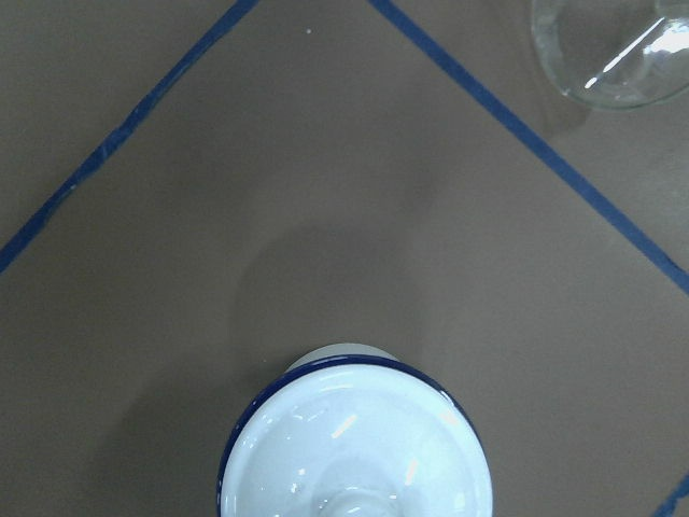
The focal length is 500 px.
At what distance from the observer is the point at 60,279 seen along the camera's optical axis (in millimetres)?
295

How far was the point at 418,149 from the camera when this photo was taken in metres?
0.30

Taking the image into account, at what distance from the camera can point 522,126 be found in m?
0.30

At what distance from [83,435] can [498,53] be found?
1.104ft

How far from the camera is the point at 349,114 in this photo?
0.30 m

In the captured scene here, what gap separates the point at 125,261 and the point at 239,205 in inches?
2.94

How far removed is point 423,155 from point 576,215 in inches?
3.91

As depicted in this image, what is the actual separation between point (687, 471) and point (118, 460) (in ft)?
1.10

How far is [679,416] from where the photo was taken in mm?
298

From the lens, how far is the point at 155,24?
0.30 metres

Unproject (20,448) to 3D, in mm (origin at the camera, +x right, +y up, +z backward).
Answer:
(-188, -109, -289)

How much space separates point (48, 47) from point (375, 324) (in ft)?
0.85

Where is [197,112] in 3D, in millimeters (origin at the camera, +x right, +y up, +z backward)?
(-89, 90, -302)

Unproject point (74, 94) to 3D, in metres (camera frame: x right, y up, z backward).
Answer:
(-0.163, 0.101, -0.301)

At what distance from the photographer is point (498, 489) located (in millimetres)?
294

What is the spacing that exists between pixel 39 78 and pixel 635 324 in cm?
38.9

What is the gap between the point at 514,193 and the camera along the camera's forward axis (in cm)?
30.3

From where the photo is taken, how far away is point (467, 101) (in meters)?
0.30
